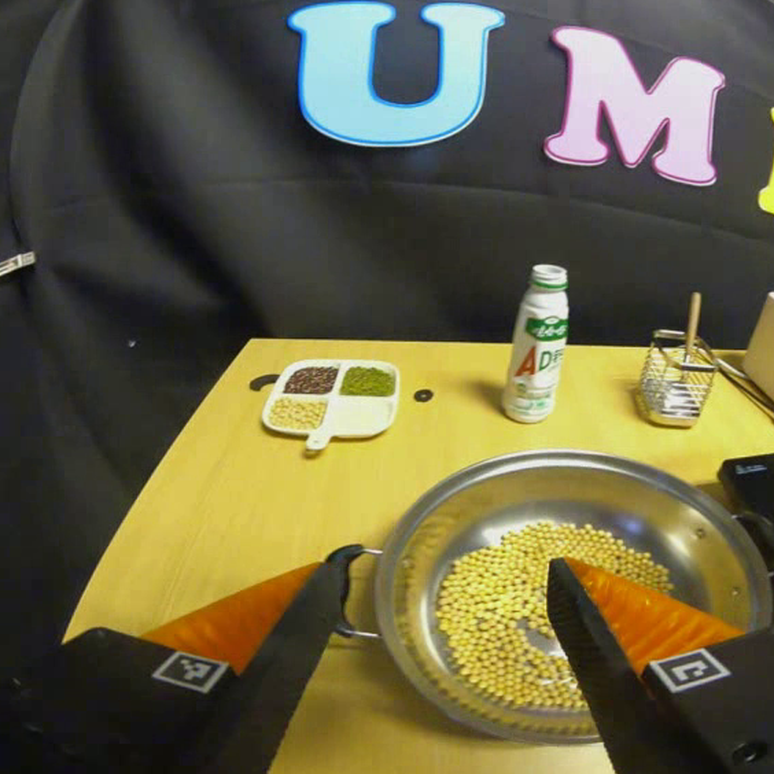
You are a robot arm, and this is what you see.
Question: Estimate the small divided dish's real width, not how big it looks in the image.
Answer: 159 mm

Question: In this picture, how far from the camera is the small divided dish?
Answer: 497 mm

